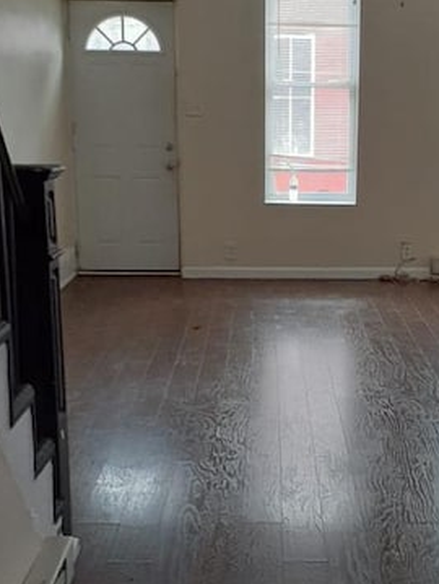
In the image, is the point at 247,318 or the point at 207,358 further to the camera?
the point at 247,318

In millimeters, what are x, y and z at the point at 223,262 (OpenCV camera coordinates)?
(41, -236, 8269)

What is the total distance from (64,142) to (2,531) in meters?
5.85

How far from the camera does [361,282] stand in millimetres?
8038

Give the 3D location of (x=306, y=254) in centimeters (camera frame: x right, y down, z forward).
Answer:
(72, -30, 820)

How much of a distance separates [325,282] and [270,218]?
684 mm

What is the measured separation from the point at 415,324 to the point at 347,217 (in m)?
1.80

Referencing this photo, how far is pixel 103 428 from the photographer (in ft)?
14.6

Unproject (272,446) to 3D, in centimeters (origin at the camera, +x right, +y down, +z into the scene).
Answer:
(22, 65, 418)

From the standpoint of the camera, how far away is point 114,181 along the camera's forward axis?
8.27m

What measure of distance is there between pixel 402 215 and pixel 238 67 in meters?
1.75

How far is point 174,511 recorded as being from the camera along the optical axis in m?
3.53

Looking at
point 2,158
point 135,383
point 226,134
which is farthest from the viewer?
point 226,134

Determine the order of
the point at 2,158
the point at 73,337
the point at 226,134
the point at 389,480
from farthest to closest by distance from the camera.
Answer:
the point at 226,134, the point at 73,337, the point at 389,480, the point at 2,158

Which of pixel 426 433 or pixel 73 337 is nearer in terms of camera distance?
pixel 426 433

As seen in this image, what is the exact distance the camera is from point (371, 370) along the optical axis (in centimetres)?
540

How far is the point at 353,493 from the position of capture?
365cm

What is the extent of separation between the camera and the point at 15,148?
6.72 meters

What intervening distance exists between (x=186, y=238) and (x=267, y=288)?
0.88 m

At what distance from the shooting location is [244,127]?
8.06 m

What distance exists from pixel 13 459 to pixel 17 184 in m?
0.75

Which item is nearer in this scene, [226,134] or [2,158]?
[2,158]

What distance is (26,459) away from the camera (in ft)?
9.19
